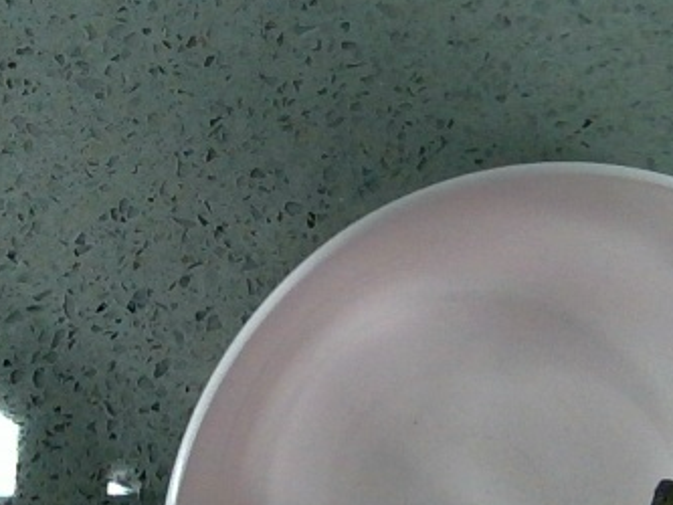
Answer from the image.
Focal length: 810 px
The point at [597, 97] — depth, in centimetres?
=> About 17.0 centimetres.
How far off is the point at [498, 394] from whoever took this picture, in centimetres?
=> About 15.9 centimetres.
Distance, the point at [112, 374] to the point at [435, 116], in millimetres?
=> About 81 millimetres.
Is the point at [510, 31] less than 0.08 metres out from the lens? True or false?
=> False.
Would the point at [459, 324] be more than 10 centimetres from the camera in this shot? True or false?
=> True.
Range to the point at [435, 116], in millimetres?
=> About 164 millimetres.
